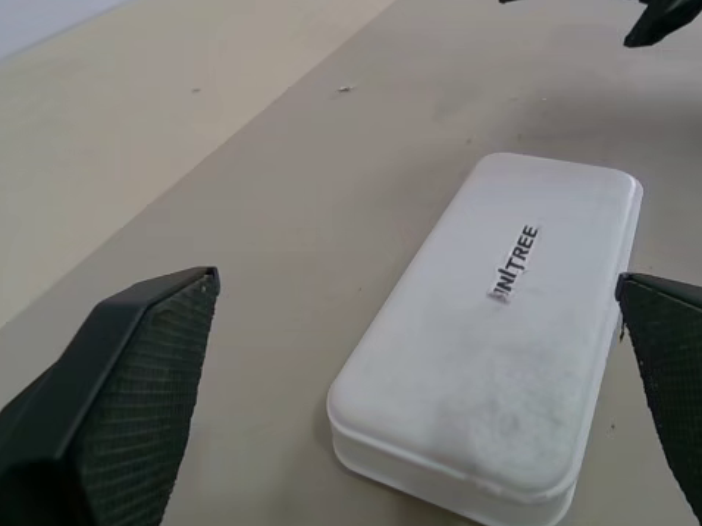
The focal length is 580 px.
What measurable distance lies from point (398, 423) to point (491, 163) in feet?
0.55

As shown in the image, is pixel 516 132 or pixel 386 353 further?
pixel 516 132

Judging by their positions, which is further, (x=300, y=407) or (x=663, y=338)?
(x=300, y=407)

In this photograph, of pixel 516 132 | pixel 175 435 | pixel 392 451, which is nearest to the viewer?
pixel 175 435

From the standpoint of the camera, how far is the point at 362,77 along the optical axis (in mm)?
495

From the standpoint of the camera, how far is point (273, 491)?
20.5 centimetres

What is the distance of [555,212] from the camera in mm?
272

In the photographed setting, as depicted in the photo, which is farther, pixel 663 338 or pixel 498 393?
pixel 498 393

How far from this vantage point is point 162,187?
39.8 centimetres

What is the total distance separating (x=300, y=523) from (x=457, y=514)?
0.171 ft

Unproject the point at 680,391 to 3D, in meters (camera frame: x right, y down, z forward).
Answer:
(0.047, 0.018, 0.080)

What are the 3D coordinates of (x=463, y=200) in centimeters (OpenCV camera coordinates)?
(5.5, -3.1, 28.4)

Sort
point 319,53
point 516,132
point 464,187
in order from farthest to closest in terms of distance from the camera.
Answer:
point 319,53 → point 516,132 → point 464,187

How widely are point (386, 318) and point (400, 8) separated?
0.52 meters

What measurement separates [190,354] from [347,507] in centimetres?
12.9

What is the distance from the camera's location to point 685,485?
0.08 m

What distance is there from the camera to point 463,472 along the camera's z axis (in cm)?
17.3

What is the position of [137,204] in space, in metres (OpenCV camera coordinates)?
(-0.139, -0.038, 0.383)

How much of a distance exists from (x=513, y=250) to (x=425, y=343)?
0.07 m

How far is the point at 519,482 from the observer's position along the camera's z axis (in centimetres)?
16.8

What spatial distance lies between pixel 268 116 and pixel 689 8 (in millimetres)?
297

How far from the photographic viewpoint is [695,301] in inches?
3.08

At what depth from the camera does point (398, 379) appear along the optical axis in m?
0.20
